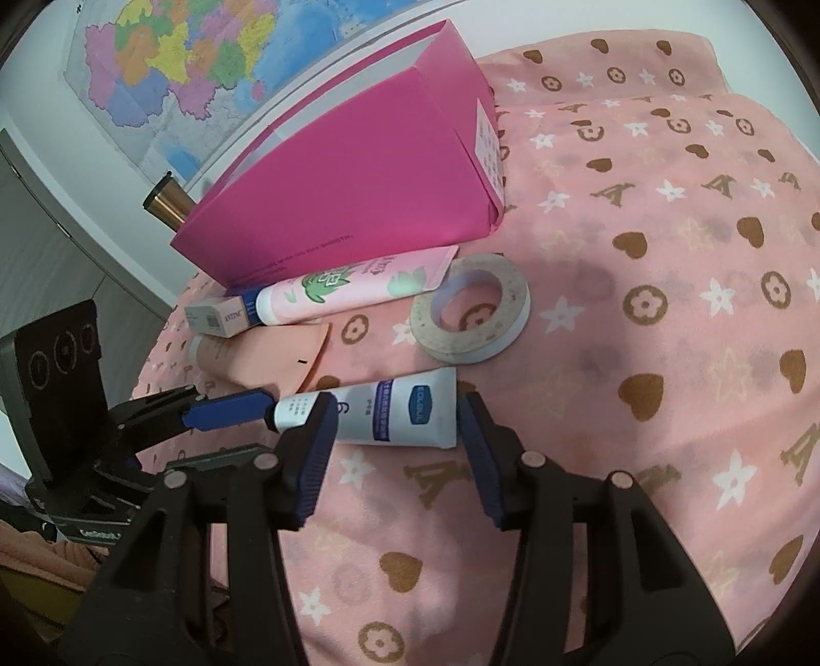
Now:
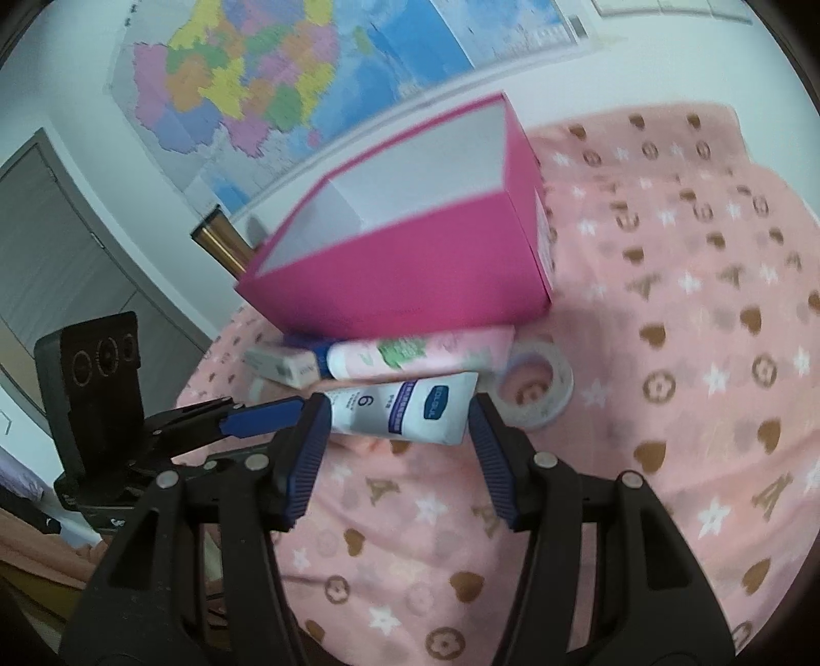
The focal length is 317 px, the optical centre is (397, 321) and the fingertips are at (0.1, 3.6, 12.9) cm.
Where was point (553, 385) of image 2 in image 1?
[502, 304]
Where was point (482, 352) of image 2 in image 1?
[415, 273]
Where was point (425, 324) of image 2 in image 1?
[356, 252]
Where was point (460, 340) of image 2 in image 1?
[391, 263]
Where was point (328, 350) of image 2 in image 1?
[258, 294]
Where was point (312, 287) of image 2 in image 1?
[235, 225]
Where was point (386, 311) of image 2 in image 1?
[316, 244]
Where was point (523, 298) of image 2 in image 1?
[466, 213]
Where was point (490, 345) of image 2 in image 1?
[425, 265]
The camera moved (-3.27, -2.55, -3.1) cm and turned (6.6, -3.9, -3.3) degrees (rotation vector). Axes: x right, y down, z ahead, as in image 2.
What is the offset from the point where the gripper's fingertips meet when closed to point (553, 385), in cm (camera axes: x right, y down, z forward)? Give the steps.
Match in image 1: (502, 304)
Lens distortion: too large to triangulate
Estimated depth ≈ 16.1 cm
Right of the camera ≈ 8.9 cm
Down from the camera ≈ 3.6 cm
Offset = (right, down, depth) − fingertips = (8.9, 3.6, 16.1) − (0.1, 3.6, 12.9) = (8.8, 0.0, 3.2) cm
Would the fingertips close on that exact spot? no
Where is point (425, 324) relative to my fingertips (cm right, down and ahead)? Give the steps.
Match in image 1: (356, 252)
Lens distortion: small
Without the rotation = (356, 252) rotated by (-6.6, 3.9, 3.3) degrees = (381, 288)
Disparity in x = 381 − 425 = -44 px
Pixels from centre = 381 − 397 = -16 px
Depth = (focal length × move right − pixels from centre × move ahead) / disparity = (317 × (-3.27) − (-16) × (-3.1)) / (-44) = (-1036.59 − 49.6) / (-44) = -1086.19 / (-44) = 24.7 cm
Right of the camera = (x − centre x) × depth / focal length = (425 − 397) × 24.7 / 317 = 2.2 cm
Down from the camera = (y − centre y) × depth / focal length = (324 − 321) × 24.7 / 317 = 0.2 cm
Offset = (right, down, depth) − fingertips = (2.2, 0.2, 24.7) − (0.1, 3.6, 12.9) = (2.1, -3.4, 11.8) cm
Would the fingertips close on that exact spot? no
